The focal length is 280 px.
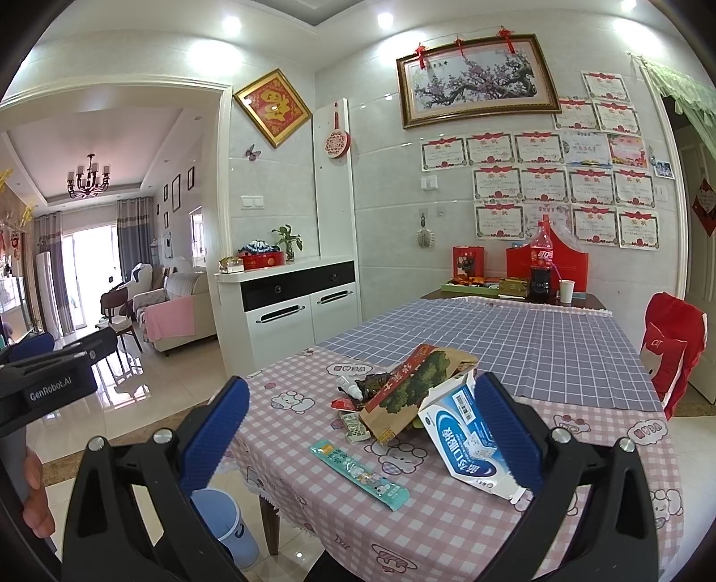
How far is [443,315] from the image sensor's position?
914mm

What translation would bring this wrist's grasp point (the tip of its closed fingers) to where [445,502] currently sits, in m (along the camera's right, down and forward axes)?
(0.093, 0.187, 0.103)

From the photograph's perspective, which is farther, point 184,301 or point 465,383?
point 184,301

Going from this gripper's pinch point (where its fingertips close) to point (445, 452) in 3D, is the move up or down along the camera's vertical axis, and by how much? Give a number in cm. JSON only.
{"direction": "down", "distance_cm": 14.8}

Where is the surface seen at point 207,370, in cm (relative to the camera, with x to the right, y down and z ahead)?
(-135.8, 63.4, 213.4)

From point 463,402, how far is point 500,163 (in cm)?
139.2

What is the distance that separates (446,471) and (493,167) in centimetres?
148.6

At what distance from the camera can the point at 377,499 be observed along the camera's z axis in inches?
9.83

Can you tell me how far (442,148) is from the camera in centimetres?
139.5

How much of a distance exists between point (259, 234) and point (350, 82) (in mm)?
1372

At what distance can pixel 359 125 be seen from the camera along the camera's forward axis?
1.685 metres

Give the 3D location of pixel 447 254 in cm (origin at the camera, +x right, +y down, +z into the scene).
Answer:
(51.0, -26.4, 154.2)

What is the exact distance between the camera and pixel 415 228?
1.626 meters

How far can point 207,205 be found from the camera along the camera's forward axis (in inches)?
58.78

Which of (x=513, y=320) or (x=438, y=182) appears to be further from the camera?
(x=438, y=182)

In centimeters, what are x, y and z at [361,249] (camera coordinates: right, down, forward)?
(1.4, -35.3, 190.6)

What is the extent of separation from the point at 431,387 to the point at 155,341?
2947 millimetres

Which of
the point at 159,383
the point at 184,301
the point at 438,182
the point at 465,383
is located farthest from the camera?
the point at 184,301

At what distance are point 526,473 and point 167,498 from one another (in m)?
0.101

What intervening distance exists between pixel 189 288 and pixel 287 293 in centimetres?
202.1

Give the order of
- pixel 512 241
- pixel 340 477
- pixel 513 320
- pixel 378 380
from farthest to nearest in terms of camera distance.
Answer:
1. pixel 512 241
2. pixel 513 320
3. pixel 378 380
4. pixel 340 477

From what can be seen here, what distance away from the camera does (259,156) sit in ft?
5.170

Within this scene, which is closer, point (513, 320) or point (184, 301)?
point (513, 320)

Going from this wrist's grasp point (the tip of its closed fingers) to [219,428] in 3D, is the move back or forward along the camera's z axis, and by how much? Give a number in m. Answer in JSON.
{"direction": "back", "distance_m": 0.047}

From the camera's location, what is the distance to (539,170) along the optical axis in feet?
3.616

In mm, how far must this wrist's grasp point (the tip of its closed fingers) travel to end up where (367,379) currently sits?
352

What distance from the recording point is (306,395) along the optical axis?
0.485m
